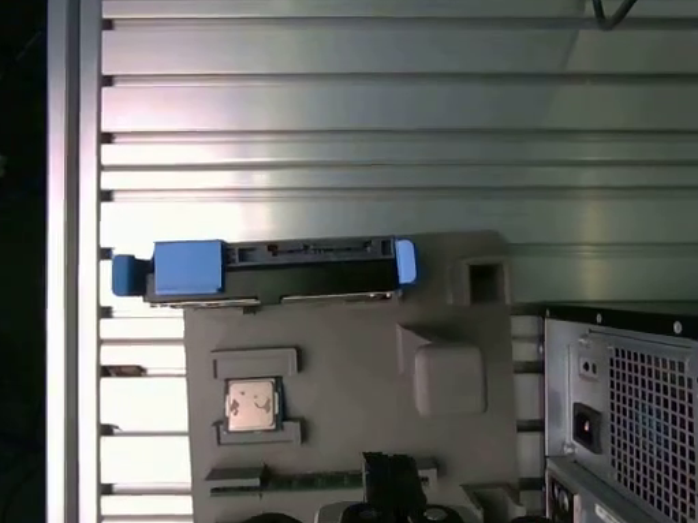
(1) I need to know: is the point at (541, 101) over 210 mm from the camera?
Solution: Yep
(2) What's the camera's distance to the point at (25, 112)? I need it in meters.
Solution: 1.190 m
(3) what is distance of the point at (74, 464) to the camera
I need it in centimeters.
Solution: 36.2 cm
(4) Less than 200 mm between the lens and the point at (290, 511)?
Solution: Nope
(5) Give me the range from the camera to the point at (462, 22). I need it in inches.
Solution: 14.9 in
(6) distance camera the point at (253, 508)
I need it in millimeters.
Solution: 348 mm
